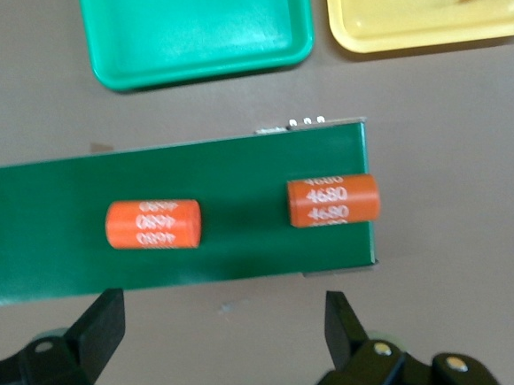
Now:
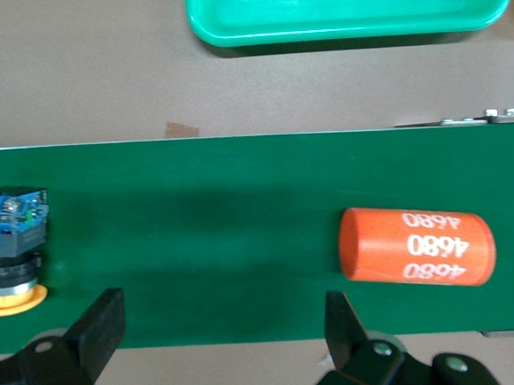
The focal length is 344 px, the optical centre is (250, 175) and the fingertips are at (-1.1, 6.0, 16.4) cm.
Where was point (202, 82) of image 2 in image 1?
[113, 114]
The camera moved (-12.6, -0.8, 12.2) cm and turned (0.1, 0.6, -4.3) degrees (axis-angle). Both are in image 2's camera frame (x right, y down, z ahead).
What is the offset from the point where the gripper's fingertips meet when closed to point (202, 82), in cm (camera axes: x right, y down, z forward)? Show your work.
In image 1: (113, 114)
Lens distortion: small
Without the rotation = (113, 114) rotated by (-0.1, -0.6, 4.3) degrees = (114, 104)
Parallax in x = 114 − 202 = -88 px
Pixels from centre = 114 − 250 = -136 px
Depth = (focal length × move right − pixels from centre × move ahead) / parallax = (344 × (-12.6) − (-136) × 12.2) / (-88) = (-4334.4 − (-1659.2)) / (-88) = -2675.2 / (-88) = 30.4 cm
Right of the camera = (x − centre x) × depth / focal length = (202 − 250) × 30.4 / 344 = -4.2 cm
Down from the camera = (y − centre y) × depth / focal length = (82 − 175) × 30.4 / 344 = -8.2 cm
Offset = (right, down, depth) − fingertips = (-4.2, -8.2, 30.4) − (-1.1, 6.0, 16.4) = (-3.1, -14.2, 14.0) cm
Would the fingertips close on that exact spot? no
